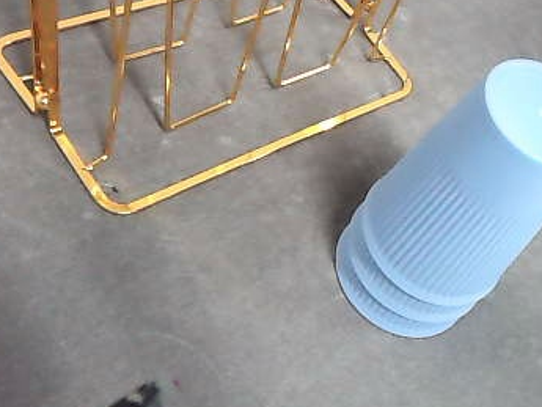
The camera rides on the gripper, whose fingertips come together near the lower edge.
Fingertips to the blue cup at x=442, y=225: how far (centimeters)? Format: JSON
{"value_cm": 20.7}
